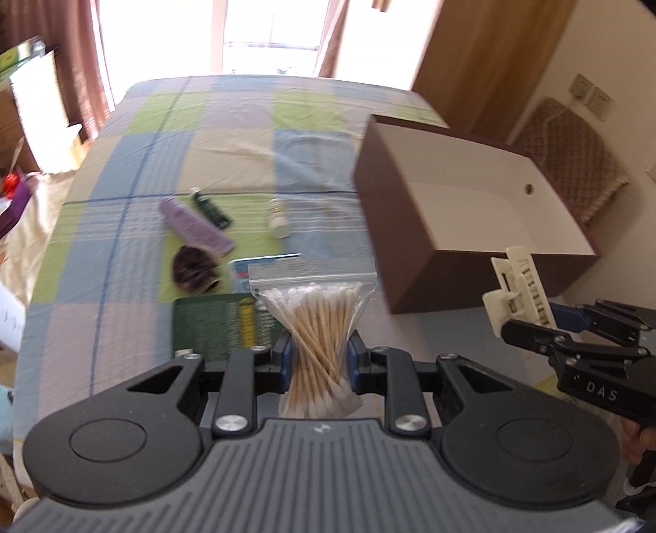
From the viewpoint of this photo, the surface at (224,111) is 53.8 centimetres away.
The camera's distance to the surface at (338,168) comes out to 49.0 centimetres.
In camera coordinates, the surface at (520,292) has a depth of 19.5 centimetres.
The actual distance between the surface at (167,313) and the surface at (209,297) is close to 6.3 centimetres.
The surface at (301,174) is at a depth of 46.3 centimetres.
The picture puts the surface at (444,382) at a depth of 8.6 centimetres.
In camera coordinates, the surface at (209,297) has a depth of 27.8 centimetres.
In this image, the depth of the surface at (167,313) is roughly 29.5 centimetres.
